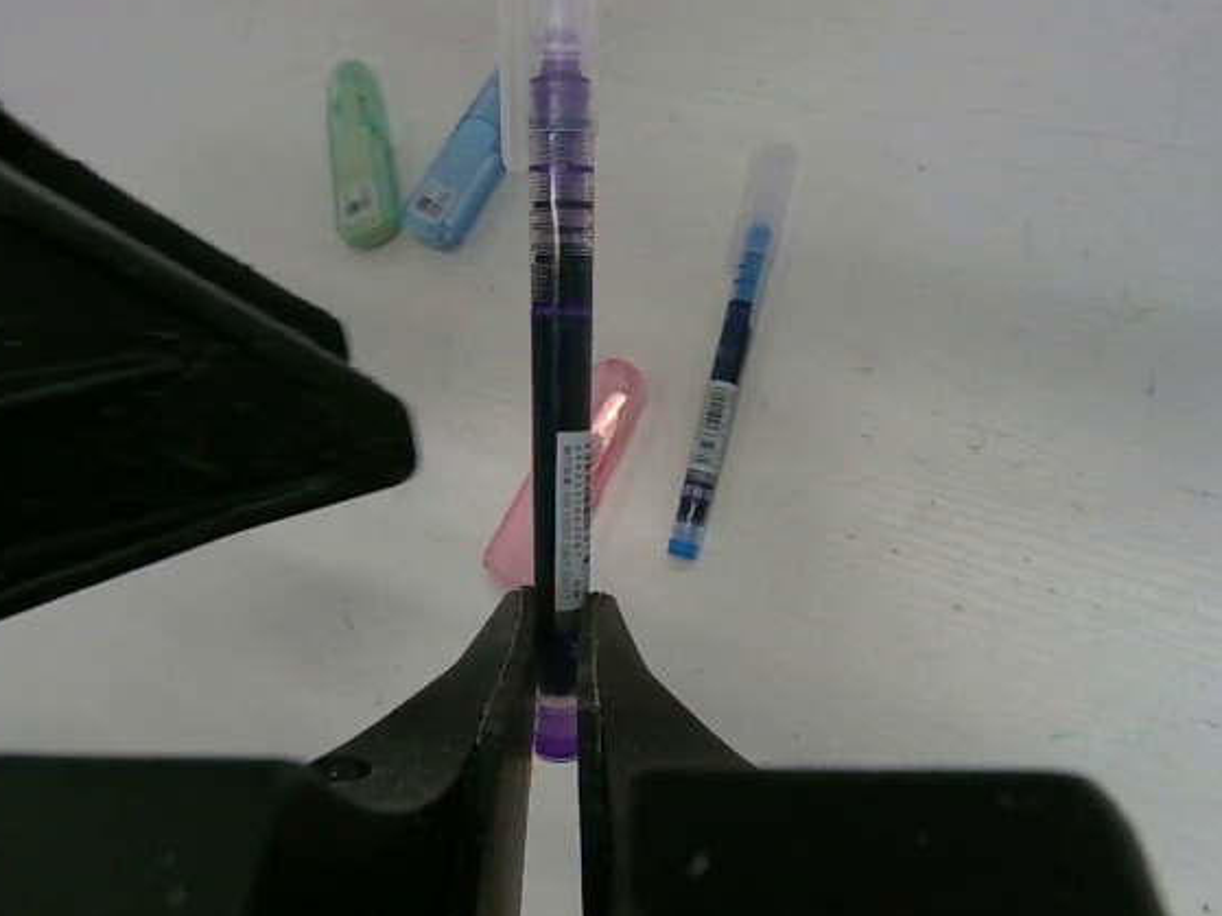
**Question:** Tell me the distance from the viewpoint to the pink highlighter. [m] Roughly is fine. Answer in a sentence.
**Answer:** Relative to the camera, the pink highlighter sits at a depth of 0.29 m.

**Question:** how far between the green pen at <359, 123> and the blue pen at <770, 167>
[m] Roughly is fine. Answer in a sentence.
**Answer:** Going straight from the green pen at <359, 123> to the blue pen at <770, 167> covers 0.17 m.

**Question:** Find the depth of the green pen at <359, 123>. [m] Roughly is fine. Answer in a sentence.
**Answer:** The picture puts the green pen at <359, 123> at a depth of 0.35 m.

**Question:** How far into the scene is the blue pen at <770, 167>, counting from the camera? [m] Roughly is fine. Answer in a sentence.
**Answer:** Judging by eye, the blue pen at <770, 167> is 0.29 m from the camera.

